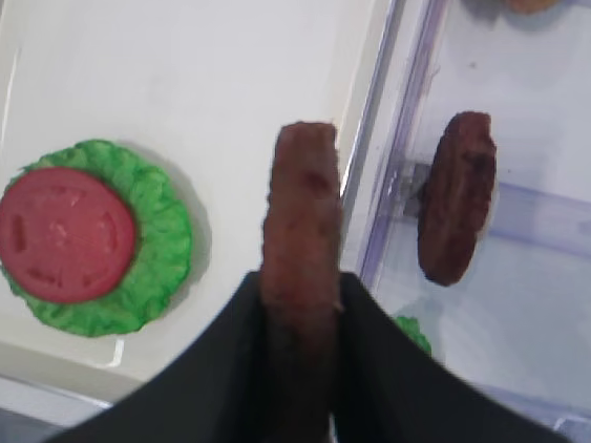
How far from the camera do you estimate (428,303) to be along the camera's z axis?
319mm

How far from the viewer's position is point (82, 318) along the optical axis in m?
0.31

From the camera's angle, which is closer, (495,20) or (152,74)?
(495,20)

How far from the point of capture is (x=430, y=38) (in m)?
0.30

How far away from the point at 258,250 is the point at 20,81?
18.8 cm

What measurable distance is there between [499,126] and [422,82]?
52 millimetres

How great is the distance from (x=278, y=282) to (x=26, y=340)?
315 mm

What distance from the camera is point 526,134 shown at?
11.88 inches

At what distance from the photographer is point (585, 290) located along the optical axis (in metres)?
0.31

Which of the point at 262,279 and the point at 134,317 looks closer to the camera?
the point at 262,279

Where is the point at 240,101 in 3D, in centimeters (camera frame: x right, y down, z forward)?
(-3.4, -7.5, 31.9)

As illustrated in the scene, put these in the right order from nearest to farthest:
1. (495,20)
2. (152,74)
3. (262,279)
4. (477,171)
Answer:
(262,279) → (477,171) → (495,20) → (152,74)

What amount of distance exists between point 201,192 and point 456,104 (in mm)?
166

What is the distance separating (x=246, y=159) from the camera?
32.1cm

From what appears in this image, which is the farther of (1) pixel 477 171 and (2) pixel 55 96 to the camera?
(2) pixel 55 96

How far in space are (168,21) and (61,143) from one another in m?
0.10

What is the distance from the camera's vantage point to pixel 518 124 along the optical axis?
0.30m

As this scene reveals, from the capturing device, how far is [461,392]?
0.07 meters

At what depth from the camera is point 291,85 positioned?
0.32 metres

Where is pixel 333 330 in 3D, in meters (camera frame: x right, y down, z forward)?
(0.007, 0.021, 0.098)

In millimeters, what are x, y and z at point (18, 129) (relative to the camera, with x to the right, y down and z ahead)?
(-179, -60, 334)

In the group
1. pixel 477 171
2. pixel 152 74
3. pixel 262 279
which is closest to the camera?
pixel 262 279

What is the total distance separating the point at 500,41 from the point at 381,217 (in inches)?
4.91
